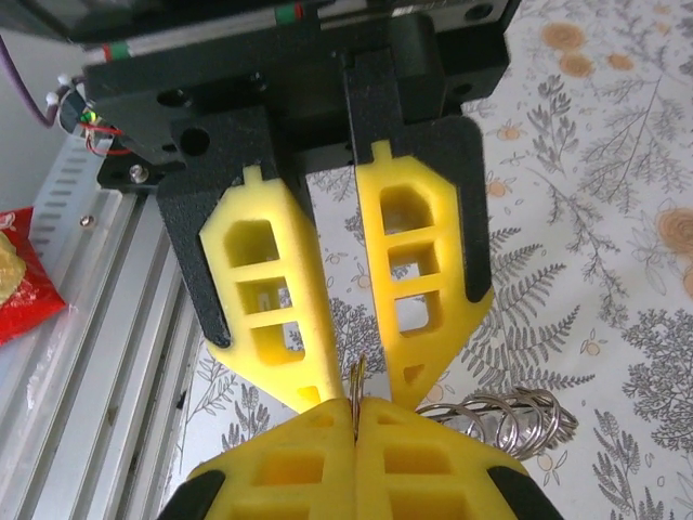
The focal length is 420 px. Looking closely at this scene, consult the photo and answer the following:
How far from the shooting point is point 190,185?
0.294ft

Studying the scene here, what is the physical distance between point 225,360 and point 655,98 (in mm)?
407

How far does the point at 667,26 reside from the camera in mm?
388

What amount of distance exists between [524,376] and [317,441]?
0.21 m

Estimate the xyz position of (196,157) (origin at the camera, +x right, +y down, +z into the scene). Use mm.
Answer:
(-33, -22, 91)

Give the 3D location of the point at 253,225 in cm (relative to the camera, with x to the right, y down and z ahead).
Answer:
(-2.1, -0.8, 9.4)

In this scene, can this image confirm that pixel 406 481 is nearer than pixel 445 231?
Yes

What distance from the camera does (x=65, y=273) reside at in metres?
0.29

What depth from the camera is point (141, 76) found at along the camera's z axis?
85 millimetres

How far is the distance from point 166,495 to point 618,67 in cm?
46.6

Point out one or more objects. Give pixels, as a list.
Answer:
- thin gold split ring [355, 379]

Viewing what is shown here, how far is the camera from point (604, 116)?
339 mm

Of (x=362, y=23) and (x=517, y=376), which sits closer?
(x=362, y=23)

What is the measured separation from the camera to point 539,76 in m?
0.36

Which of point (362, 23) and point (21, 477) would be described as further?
point (21, 477)

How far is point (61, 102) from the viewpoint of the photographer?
0.36 m

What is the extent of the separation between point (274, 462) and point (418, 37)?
0.09 metres

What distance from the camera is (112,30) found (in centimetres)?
8.3
